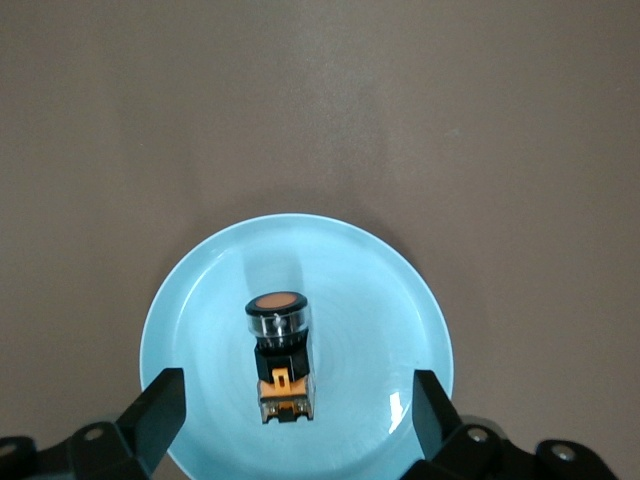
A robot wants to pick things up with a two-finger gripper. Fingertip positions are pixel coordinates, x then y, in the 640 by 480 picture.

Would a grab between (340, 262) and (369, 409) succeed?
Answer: No

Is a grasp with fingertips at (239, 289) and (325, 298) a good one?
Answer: Yes

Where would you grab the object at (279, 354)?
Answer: [[243, 354], [330, 345]]

